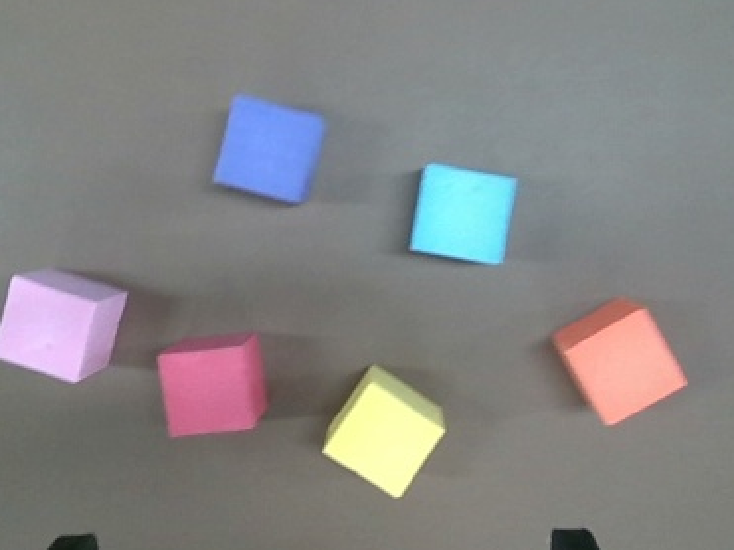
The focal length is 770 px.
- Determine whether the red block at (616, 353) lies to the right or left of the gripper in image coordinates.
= right
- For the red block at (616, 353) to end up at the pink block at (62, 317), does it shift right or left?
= left
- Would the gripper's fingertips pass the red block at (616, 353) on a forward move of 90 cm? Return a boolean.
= True
